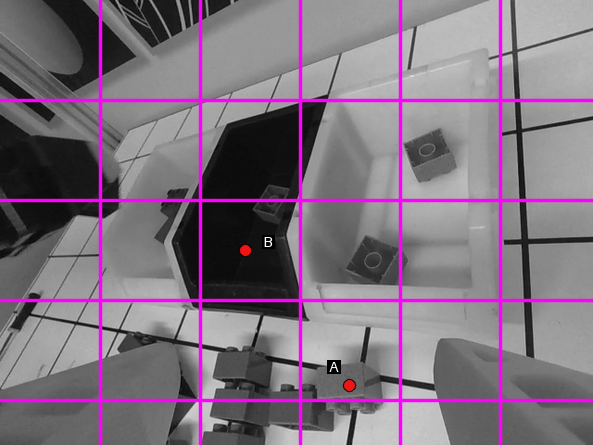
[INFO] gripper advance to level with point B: 251 millimeters
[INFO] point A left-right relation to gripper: right
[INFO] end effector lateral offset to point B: left by 54 millimeters
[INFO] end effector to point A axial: 85 millimeters
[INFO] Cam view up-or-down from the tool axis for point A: down
